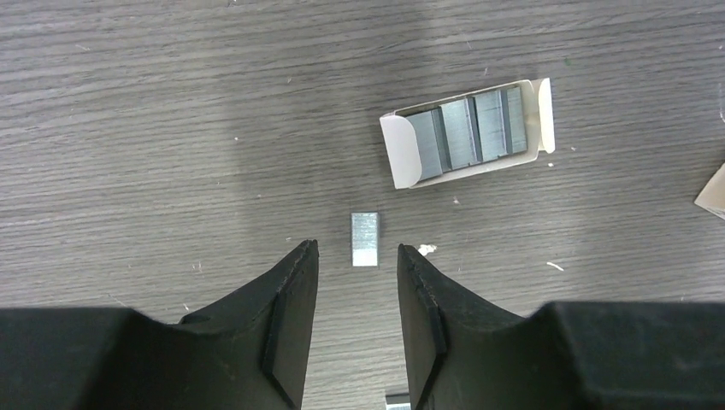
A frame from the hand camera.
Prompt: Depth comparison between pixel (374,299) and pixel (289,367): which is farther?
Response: pixel (374,299)

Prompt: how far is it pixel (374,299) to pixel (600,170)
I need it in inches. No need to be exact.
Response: 5 inches

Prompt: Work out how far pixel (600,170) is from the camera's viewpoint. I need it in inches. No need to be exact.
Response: 7 inches

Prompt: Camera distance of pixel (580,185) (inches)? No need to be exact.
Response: 7 inches

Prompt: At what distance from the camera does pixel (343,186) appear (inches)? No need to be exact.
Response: 6 inches

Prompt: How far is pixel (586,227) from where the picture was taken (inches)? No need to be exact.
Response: 7 inches

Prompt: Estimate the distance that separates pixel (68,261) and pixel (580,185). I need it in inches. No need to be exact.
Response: 9 inches

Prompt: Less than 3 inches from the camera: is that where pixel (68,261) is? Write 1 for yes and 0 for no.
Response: 0

